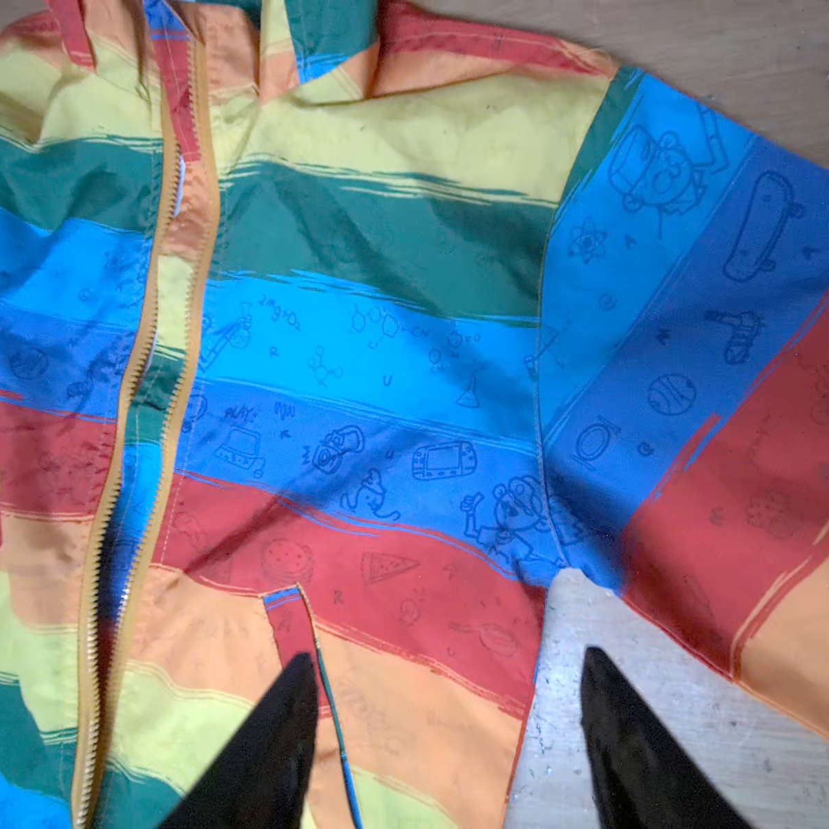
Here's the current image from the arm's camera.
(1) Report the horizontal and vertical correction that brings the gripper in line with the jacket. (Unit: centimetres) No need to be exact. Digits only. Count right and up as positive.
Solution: [-4, +2]
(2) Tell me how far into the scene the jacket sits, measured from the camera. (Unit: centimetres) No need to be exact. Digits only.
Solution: 24
